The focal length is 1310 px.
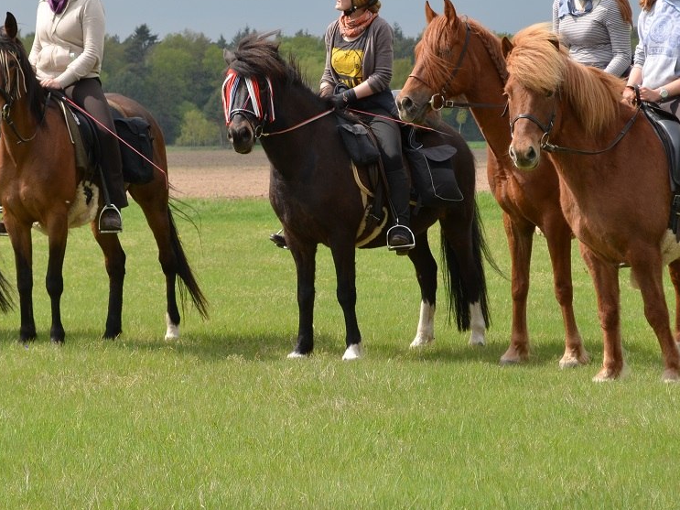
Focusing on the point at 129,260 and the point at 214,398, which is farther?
the point at 129,260

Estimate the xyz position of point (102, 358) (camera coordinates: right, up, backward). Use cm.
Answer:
(-199, -86, -1093)

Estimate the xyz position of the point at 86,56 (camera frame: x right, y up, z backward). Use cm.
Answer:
(-230, 180, -1171)

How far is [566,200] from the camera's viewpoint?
9504 mm

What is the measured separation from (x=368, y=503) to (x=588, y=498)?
1043 mm

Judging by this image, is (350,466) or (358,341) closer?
(350,466)

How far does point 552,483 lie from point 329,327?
22.5 feet

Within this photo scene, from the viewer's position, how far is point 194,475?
687 centimetres

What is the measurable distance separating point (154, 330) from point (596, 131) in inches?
230

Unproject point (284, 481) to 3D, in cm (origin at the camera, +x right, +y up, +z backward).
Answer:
(-29, -115, -672)

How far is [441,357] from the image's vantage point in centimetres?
1137

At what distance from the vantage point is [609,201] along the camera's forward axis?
916cm

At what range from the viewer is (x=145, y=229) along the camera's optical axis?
28137 mm

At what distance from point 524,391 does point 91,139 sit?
16.0 ft

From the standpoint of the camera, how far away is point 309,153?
35.7ft

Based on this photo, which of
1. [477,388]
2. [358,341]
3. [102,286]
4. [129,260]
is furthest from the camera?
[129,260]

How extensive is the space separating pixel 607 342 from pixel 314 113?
3170 mm

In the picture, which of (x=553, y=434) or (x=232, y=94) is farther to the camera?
(x=232, y=94)

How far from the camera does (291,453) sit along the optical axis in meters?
7.35

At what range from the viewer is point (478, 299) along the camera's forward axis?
1227 centimetres

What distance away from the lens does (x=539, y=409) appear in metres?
8.50

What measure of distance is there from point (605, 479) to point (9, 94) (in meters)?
6.50

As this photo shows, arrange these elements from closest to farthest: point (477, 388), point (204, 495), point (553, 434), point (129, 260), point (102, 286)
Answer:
point (204, 495) < point (553, 434) < point (477, 388) < point (102, 286) < point (129, 260)
